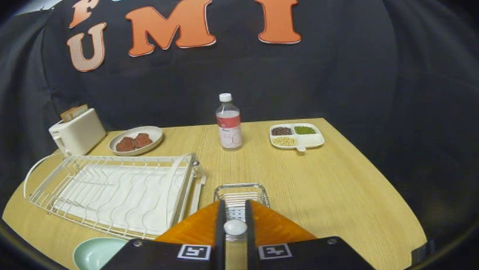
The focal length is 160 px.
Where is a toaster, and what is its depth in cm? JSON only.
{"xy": [76, 132], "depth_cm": 45.9}
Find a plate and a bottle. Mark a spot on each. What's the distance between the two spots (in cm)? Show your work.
Plate: pixel (97, 254), depth: about 17.7 cm
Bottle: pixel (228, 123), depth: about 45.1 cm
Offset across the image: about 34.3 cm
Depth offset = 45.1 - 17.7 = 27.4 cm
Straight-line distance = sqrt(offset across the image^2 + depth offset^2) = sqrt(34.3^2 + 27.4^2) = 43.9 cm
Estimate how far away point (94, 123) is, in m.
0.56
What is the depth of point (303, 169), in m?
0.38
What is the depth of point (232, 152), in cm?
48.9
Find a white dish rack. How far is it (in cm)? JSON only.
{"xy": [117, 190], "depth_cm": 36.5}
